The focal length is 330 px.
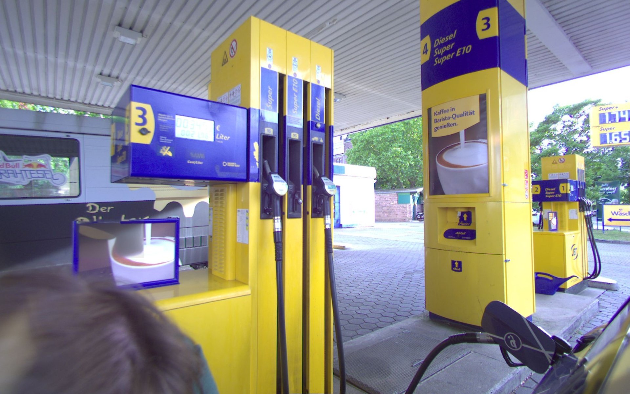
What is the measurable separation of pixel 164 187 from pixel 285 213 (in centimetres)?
1553

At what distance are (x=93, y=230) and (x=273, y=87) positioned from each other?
3.93 metres

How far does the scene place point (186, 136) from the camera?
4.92ft

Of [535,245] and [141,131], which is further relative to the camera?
[535,245]

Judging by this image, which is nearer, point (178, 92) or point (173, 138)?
point (178, 92)

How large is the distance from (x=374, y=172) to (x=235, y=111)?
24719 mm

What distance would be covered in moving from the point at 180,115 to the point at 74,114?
437cm

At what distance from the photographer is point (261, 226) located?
20584 mm

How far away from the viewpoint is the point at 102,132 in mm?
4621

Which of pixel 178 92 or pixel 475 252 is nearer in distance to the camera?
pixel 178 92

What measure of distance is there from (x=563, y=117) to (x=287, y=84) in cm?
3003

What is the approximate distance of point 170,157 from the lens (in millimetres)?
1408

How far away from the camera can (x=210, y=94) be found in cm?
132

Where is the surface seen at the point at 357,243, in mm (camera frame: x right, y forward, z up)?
(1849, 12972, -1938)

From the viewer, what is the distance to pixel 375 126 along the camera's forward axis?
13105mm

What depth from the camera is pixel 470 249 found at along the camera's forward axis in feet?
39.2

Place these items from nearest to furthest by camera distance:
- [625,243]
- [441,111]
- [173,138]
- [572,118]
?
[173,138], [441,111], [625,243], [572,118]

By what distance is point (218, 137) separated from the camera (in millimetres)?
1332

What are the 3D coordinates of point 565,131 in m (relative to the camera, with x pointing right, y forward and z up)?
(19.36, 24.72, 4.54)

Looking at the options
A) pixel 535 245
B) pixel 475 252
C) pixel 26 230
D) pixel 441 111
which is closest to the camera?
pixel 441 111

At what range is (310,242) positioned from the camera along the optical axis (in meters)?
10.6

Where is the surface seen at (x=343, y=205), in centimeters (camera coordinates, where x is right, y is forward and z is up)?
(236, 2359, -82)

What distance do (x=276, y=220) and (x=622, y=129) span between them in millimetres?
18602
